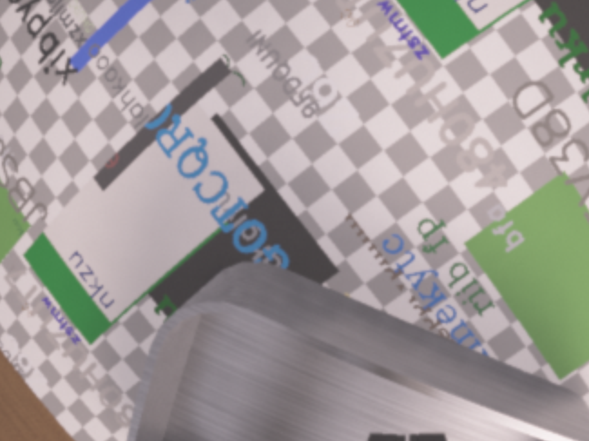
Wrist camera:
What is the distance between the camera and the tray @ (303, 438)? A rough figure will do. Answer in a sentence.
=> That's 20 centimetres.
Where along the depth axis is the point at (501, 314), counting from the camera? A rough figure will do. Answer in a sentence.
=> It's roughly 18 centimetres from the lens.
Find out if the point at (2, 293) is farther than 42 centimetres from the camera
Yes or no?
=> No.
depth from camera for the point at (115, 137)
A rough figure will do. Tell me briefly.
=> 20 centimetres from the camera.
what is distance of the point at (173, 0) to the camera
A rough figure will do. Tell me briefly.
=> Estimated at 19 centimetres.
